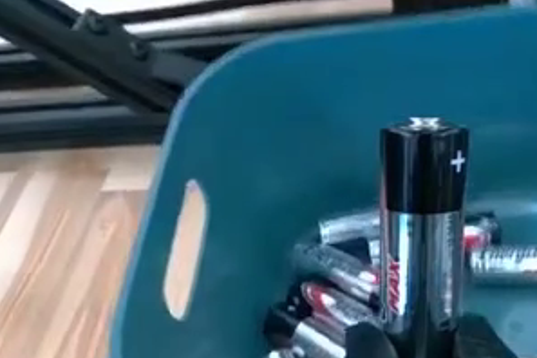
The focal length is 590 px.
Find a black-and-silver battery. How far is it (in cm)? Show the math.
Pixel: (423, 143)
Opposite edges: (380, 263), (461, 263)
Size in pixels = 461 - 380 = 81 px
Actual size: about 1.3 cm
Distance = focal length * actual size / size in pixels = 590 * 1.3 / 81 = 9.5 cm
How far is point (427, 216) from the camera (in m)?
0.090
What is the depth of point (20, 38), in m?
0.259
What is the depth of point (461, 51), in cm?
19.5
